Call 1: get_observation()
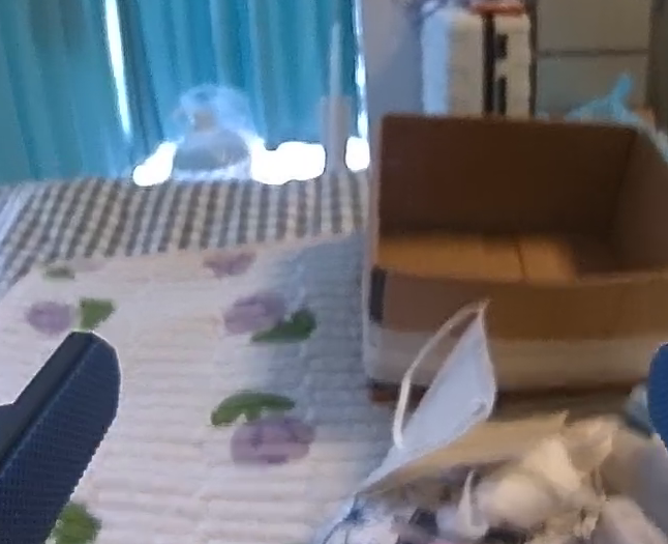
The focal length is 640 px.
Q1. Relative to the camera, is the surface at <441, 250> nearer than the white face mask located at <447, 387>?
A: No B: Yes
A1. A

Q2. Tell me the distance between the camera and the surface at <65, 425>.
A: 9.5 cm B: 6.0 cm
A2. A

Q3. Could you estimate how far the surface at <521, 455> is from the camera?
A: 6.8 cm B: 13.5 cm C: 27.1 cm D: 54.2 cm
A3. C

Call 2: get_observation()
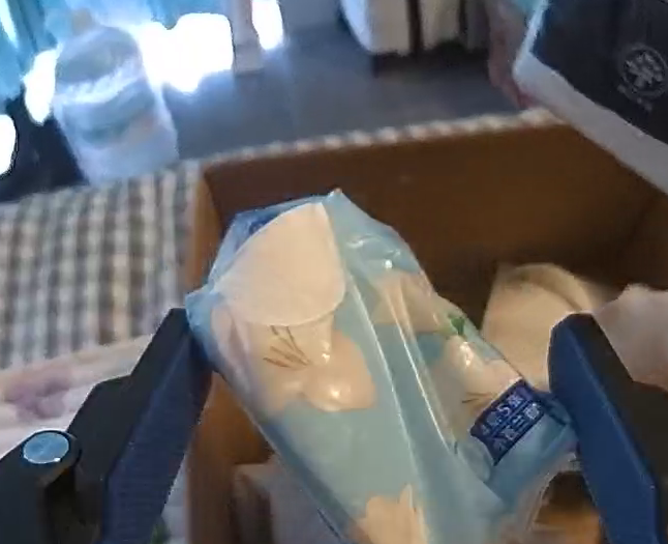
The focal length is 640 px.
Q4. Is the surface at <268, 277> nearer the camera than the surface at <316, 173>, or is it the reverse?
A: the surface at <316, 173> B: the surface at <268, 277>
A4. B

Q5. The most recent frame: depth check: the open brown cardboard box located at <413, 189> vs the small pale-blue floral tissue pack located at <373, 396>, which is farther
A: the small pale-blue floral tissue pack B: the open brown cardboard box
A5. B

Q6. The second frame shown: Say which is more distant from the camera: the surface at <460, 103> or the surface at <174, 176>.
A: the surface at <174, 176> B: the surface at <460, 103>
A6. B

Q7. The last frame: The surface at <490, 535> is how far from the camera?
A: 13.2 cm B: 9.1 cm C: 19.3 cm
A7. B

